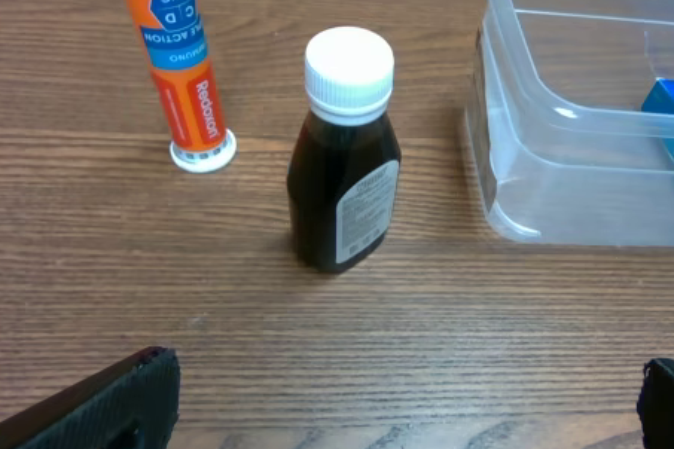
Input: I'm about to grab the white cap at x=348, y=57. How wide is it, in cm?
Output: Roughly 2.8 cm
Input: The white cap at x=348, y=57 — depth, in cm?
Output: Roughly 15.7 cm
